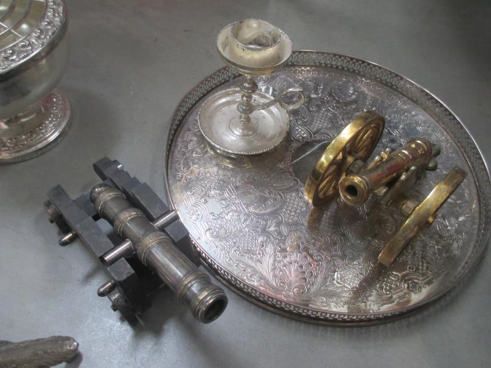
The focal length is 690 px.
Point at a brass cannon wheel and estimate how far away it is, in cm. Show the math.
Pixel: (344, 155)
Opposite edges: (308, 199), (378, 115)
Span in pixels = √((378 - 308)² + (199 - 115)²) = 109 px
True span ≈ 10.3 cm
Distance from the camera = focal length × true span / span in pixels = 690 × 10.3 / 109 = 65.2 cm
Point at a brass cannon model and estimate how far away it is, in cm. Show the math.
Pixel: (380, 176)
Opposite edges: (324, 152), (443, 203)
Span in pixels = √((443 - 324)² + (203 - 152)²) = 129 px
True span ≈ 11.9 cm
Distance from the camera = focal length × true span / span in pixels = 690 × 11.9 / 129 = 63.7 cm
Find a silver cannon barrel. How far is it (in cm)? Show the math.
Pixel: (160, 254)
Opposite edges: (94, 187), (219, 315)
Span in pixels = √((219 - 94)² + (315 - 187)²) = 179 px
True span ≈ 15.1 cm
Distance from the camera = focal length × true span / span in pixels = 690 × 15.1 / 179 = 58.2 cm
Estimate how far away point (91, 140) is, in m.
0.758
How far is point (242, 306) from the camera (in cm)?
65.3
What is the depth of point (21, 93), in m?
0.657
